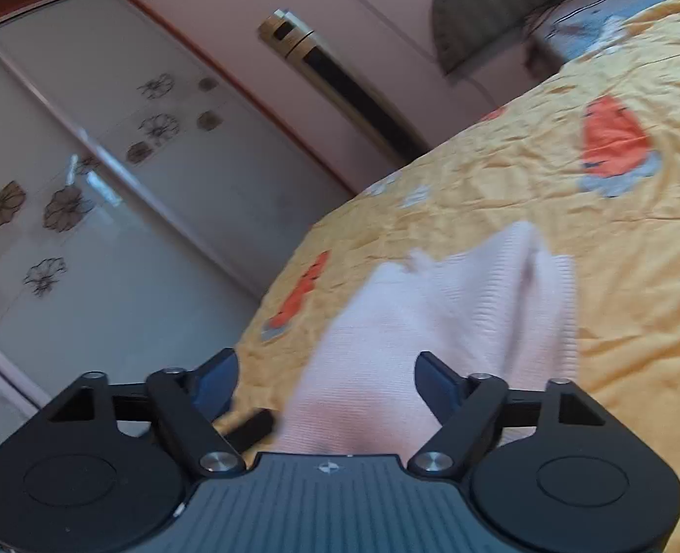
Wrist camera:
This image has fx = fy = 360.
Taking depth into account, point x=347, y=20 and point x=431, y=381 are 57.4 in apart.
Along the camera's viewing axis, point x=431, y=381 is 4.6 in out.
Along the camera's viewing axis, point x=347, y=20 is 45.7 in out.
